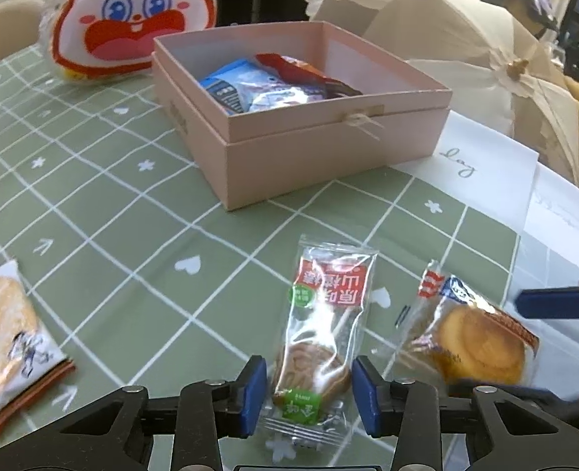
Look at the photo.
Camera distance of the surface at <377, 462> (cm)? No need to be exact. 14 cm
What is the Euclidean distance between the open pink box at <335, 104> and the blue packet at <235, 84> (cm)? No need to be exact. 12 cm
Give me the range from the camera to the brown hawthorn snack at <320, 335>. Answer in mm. 143 mm
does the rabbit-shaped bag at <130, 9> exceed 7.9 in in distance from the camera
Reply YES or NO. YES
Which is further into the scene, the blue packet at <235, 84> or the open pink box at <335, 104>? The blue packet
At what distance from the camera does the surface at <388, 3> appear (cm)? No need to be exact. 60 cm
